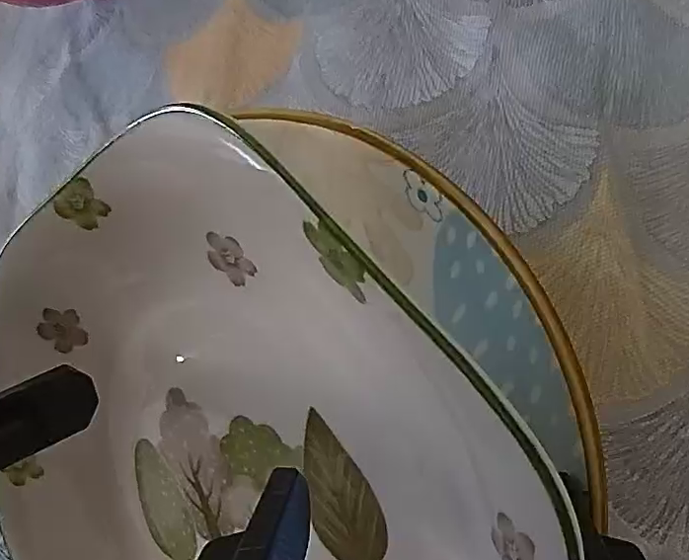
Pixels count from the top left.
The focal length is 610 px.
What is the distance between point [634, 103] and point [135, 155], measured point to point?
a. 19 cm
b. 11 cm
b.
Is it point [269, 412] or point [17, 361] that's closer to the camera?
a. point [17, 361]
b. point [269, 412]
b.
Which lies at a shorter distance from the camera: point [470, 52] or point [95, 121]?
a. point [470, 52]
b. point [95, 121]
a.
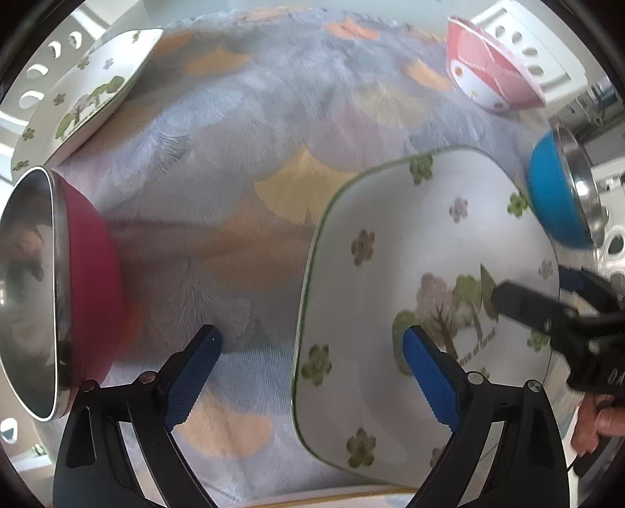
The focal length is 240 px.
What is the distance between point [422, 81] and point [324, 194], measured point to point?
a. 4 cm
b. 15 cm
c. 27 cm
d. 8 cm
b.
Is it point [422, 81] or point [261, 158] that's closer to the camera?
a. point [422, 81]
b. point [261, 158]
b.
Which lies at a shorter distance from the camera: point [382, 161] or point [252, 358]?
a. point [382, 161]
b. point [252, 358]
b.
